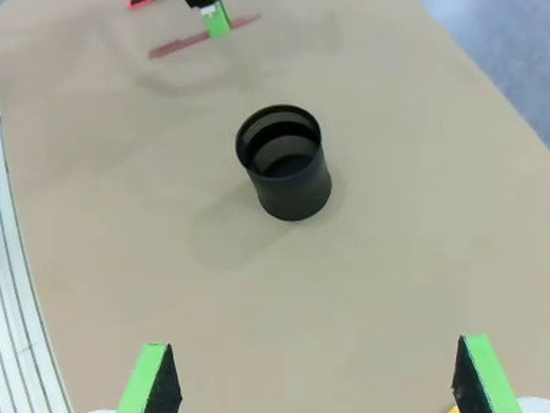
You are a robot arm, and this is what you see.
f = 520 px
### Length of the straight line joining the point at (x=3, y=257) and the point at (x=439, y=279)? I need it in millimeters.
663 mm

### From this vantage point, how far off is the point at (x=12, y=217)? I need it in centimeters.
80.1 cm

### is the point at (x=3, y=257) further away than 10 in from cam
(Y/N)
Y

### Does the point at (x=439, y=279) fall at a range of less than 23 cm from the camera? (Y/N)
N

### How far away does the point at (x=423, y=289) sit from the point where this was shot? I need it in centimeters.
50.2 cm

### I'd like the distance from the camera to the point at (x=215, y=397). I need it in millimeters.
496 mm

